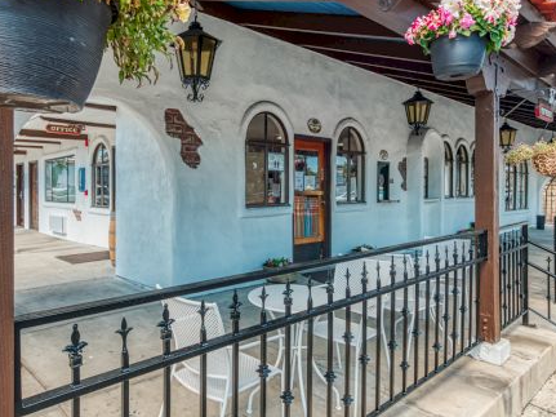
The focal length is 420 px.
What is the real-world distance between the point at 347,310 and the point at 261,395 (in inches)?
23.2

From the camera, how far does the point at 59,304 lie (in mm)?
4068

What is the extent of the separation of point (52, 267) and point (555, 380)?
5907 millimetres

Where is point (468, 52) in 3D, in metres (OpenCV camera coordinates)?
(1.01, -0.85, 2.35)

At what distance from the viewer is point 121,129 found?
5.13 m

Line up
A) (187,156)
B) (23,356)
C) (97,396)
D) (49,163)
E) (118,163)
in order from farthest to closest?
(49,163)
(118,163)
(187,156)
(23,356)
(97,396)

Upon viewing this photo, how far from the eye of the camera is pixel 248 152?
517 cm

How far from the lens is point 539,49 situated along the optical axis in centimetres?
396

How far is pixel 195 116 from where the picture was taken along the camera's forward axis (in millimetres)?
4451

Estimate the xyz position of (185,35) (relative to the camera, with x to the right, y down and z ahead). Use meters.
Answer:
(-0.91, -1.67, 3.88)

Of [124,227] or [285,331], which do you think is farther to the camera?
[124,227]

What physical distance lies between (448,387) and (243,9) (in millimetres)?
4054

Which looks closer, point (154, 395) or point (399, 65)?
point (154, 395)

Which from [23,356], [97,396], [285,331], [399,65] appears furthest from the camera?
[399,65]

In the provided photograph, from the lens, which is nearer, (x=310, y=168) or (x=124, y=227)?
(x=124, y=227)

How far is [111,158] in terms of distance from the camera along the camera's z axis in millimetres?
6956

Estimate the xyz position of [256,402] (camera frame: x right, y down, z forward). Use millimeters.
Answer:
(-152, 1143, 2553)

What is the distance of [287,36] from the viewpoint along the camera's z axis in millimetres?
5286

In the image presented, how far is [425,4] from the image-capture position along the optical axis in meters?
2.81

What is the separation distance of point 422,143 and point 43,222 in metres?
8.62

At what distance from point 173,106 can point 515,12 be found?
10.0 ft

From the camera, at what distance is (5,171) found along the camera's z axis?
96 cm

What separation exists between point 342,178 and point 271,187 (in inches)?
64.0
